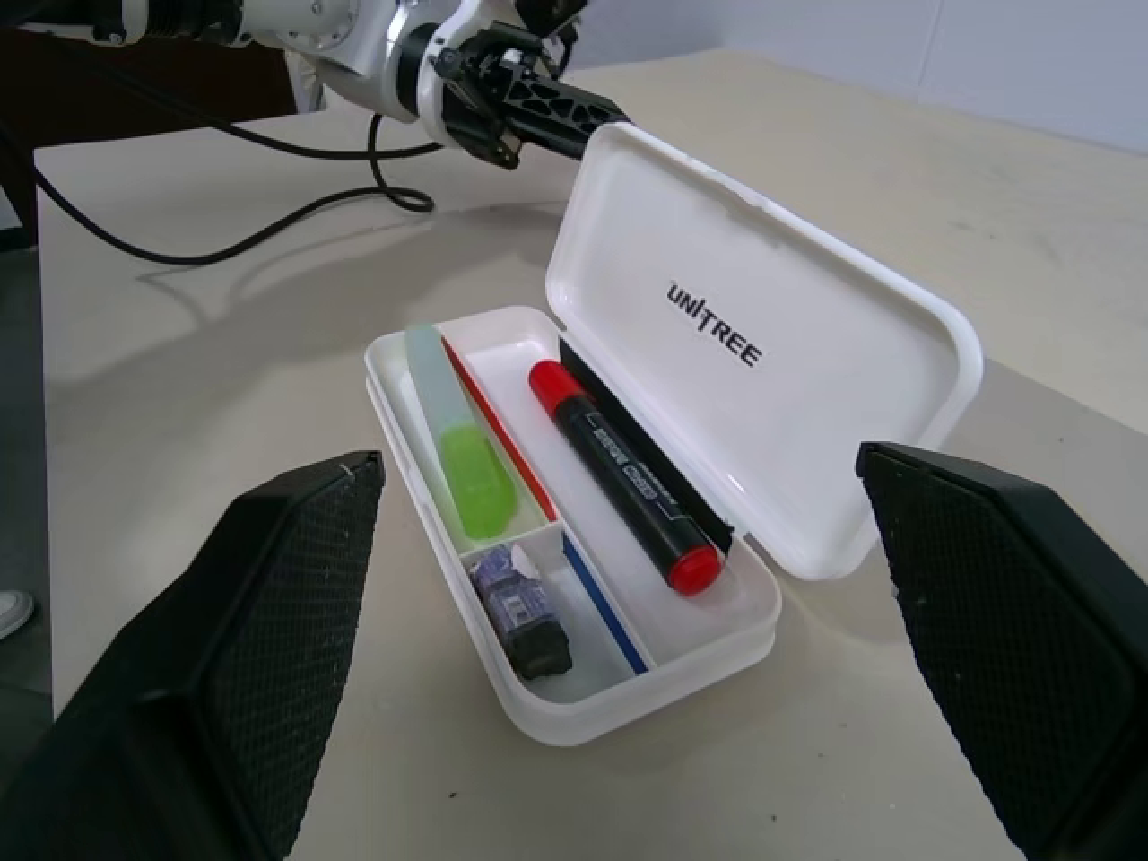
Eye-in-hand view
The distance from the dark logo located at (711, 323) to the lid located at (759, 345) is 2.4 cm.
For the red marker located at (668, 533), the width is 1.6 cm.
